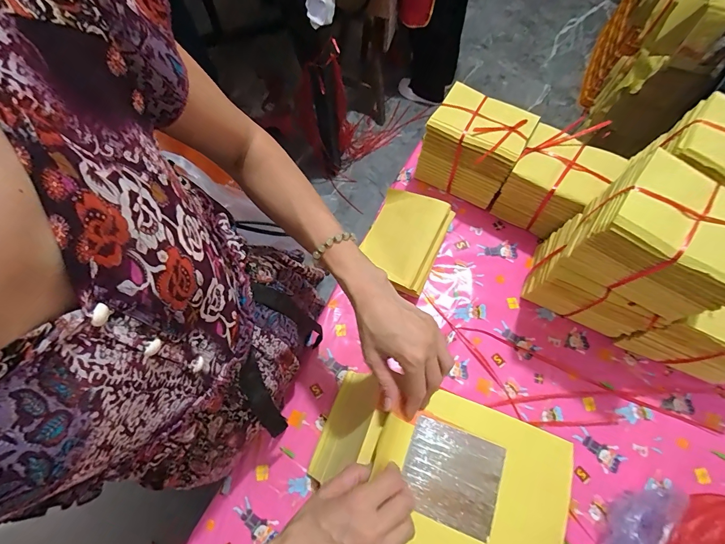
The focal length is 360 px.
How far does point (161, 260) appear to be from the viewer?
0.224 metres

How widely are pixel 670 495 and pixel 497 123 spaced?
0.622 m

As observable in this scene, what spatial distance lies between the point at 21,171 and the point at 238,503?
54.1cm

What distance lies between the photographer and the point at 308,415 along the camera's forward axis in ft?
1.898

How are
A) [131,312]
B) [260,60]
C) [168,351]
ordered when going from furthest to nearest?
[260,60]
[168,351]
[131,312]

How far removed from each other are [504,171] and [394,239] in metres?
0.217

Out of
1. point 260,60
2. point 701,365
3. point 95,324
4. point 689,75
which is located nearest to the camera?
point 95,324

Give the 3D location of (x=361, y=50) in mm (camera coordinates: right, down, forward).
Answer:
(-3, -957, 1542)

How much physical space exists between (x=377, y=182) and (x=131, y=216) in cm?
146.4

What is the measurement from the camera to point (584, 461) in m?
0.557

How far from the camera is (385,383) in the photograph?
0.377 meters

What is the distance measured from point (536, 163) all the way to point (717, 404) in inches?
19.37

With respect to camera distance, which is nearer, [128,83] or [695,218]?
[128,83]

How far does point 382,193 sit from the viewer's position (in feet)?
5.258

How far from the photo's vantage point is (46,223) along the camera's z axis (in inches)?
6.62

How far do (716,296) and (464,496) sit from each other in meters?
0.355

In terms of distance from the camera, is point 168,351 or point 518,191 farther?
point 518,191

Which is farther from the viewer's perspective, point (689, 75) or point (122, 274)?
point (689, 75)

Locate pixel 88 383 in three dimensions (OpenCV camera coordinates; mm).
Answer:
(-157, 64, 205)

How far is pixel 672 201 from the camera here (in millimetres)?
396

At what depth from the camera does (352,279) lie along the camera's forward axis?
377 mm

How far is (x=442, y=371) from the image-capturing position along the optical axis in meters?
0.383

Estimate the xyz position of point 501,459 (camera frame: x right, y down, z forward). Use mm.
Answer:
(151, 205, 391)
